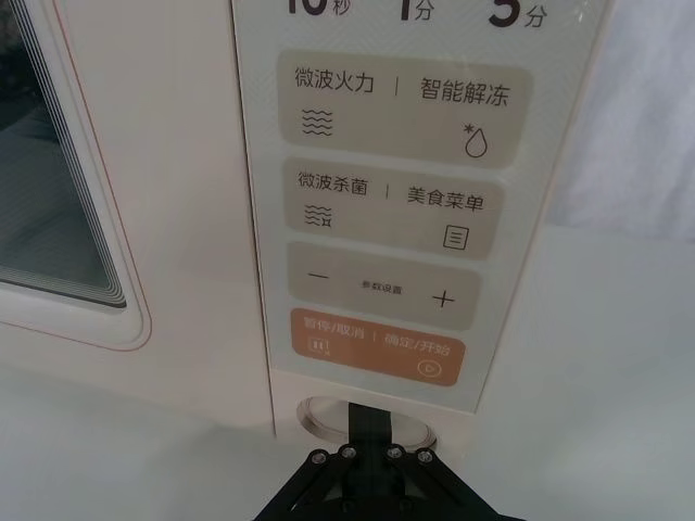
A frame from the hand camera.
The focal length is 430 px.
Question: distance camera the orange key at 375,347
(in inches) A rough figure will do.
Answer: 6 in.

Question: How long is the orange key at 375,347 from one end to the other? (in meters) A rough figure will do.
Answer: 0.06 m.

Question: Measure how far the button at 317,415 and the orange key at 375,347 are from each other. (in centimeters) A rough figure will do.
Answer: 5 cm.

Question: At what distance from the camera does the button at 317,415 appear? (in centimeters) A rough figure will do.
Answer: 18 cm.

